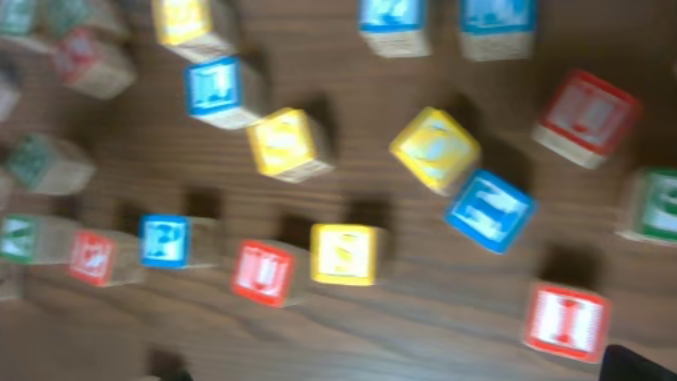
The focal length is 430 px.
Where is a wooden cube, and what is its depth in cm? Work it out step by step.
Pixel: (105, 248)
Opposite edges: (105, 287), (108, 231)
Span in pixels = sqrt((108 - 105)**2 + (287 - 231)**2) = 56 px
Physical span ~ 3.5 cm
Distance = focal length * physical span / span in pixels = 430 * 3.5 / 56 = 26.9 cm
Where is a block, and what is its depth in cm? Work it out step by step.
Pixel: (581, 128)
Opposite edges: (555, 100), (620, 142)
Span in pixels = sqrt((620 - 555)**2 + (142 - 100)**2) = 77 px
Physical span ~ 3.4 cm
Distance = focal length * physical span / span in pixels = 430 * 3.4 / 77 = 19.0 cm
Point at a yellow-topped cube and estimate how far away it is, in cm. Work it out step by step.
Pixel: (434, 147)
Opposite edges: (415, 173), (459, 127)
Span in pixels = sqrt((459 - 415)**2 + (173 - 127)**2) = 64 px
Physical span ~ 3.1 cm
Distance = focal length * physical span / span in pixels = 430 * 3.1 / 64 = 20.8 cm
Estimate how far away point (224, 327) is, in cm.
27.4
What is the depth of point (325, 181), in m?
0.258
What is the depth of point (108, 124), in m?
0.304
